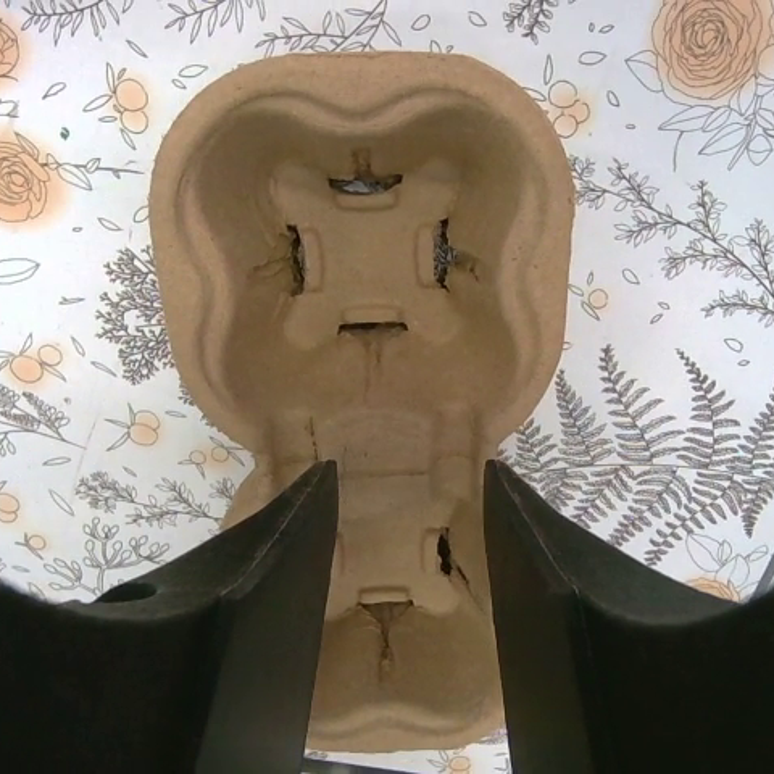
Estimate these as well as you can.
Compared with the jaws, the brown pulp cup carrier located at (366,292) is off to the left.
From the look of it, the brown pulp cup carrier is 7.9 inches from the camera.
